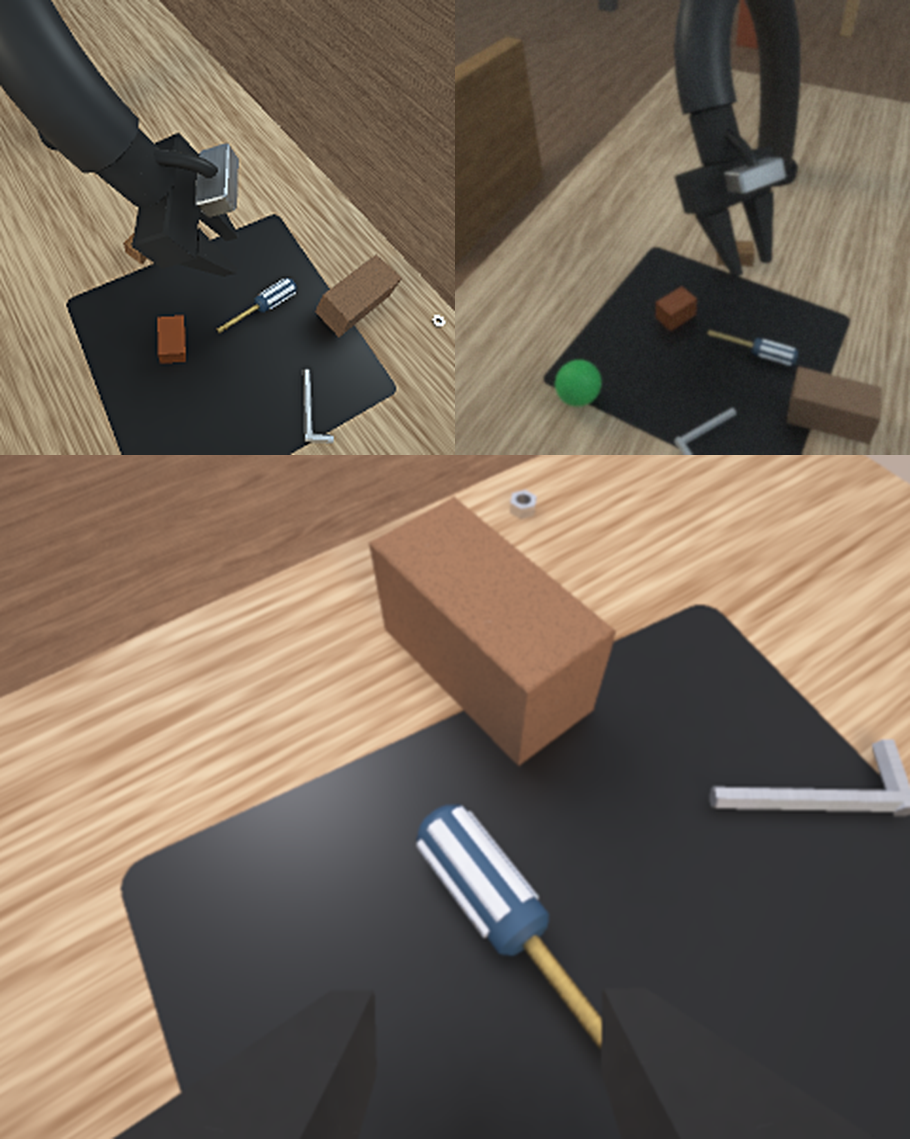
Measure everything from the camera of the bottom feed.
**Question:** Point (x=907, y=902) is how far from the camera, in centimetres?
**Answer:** 22.3 centimetres

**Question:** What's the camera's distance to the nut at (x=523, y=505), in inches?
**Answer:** 12.8 inches

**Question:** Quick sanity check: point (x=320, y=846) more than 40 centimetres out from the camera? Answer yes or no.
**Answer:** no

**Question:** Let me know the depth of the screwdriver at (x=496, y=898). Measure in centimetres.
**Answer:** 20.5 centimetres

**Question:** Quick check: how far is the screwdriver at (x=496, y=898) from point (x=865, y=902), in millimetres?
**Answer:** 141 millimetres

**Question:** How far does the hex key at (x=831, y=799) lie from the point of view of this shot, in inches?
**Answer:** 9.2 inches

